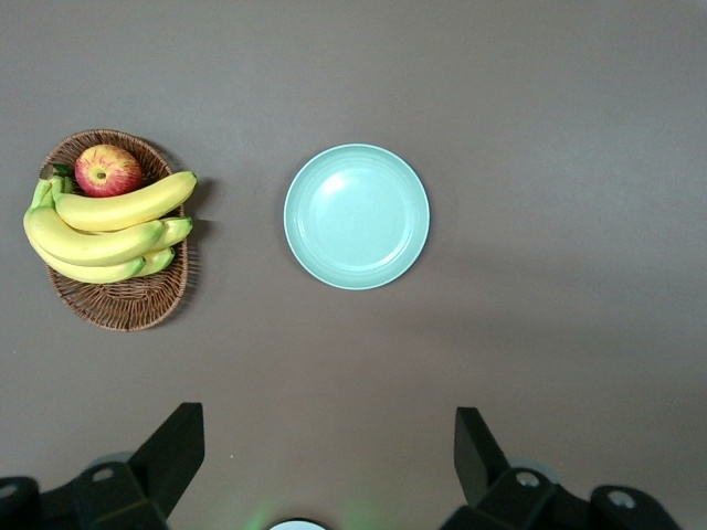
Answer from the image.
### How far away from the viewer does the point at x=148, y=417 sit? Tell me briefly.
67.0 centimeters.

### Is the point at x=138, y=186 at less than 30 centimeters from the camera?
No.

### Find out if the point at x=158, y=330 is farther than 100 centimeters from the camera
No.

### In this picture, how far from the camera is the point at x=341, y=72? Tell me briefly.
Around 57.1 centimeters.

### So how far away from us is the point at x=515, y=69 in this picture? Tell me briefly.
56.6 centimeters or so.

